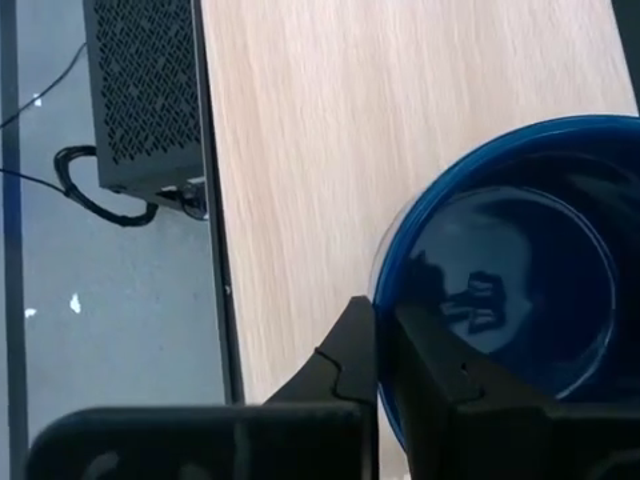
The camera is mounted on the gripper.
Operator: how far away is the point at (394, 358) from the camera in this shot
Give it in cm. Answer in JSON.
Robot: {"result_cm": 9.0}
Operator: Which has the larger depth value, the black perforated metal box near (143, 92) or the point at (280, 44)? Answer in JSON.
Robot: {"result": "black perforated metal box near (143, 92)"}
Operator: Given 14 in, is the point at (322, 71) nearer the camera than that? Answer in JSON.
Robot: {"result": true}
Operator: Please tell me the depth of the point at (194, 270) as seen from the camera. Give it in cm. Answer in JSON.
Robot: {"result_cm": 123.7}
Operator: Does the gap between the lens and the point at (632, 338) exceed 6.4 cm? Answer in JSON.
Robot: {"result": true}
